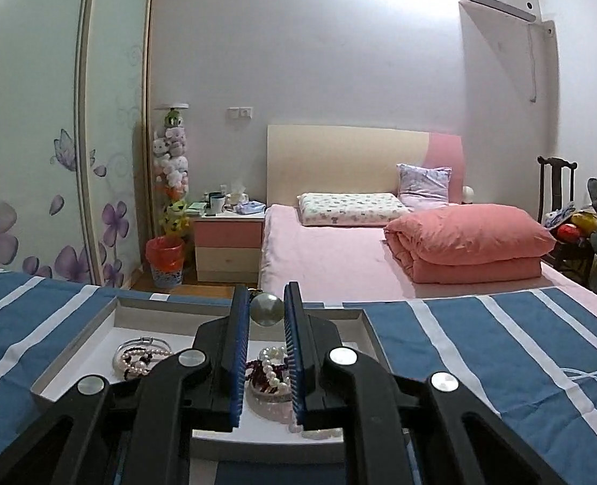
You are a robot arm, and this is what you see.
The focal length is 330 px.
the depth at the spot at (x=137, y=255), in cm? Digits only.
207.5

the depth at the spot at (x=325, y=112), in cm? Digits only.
215.2

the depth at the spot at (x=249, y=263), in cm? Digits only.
206.6

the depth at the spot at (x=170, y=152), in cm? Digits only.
197.9

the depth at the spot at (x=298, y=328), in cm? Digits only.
9.2

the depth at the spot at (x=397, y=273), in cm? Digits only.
131.8

